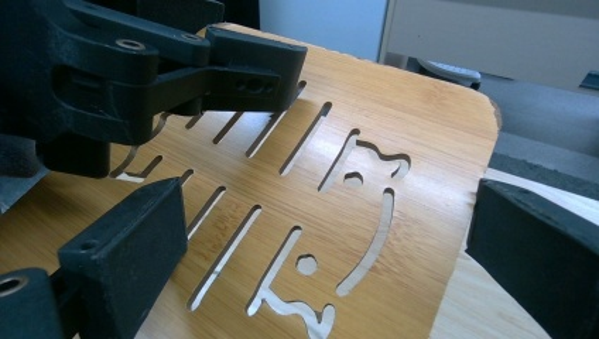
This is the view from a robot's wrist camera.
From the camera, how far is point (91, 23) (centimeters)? 7.0 centimeters
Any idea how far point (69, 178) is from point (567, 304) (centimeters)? 14.0 centimeters
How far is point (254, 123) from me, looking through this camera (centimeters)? 10.8 centimeters
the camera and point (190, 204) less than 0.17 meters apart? yes
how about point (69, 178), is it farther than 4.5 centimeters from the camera yes
